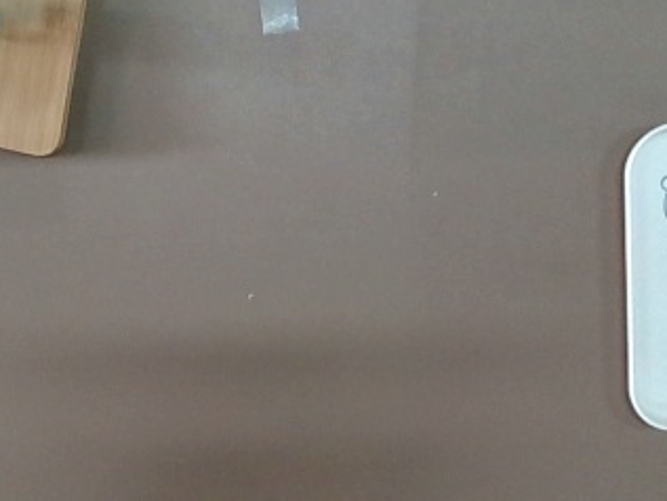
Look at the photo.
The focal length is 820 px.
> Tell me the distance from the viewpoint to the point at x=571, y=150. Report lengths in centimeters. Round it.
about 58 cm
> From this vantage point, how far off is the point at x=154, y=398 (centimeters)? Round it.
about 58 cm
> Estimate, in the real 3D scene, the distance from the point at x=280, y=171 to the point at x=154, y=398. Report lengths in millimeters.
about 185 mm
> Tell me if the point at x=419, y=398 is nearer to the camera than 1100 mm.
yes
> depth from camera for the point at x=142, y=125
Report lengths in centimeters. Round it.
about 56 cm
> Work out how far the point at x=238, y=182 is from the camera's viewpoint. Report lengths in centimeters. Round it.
about 57 cm
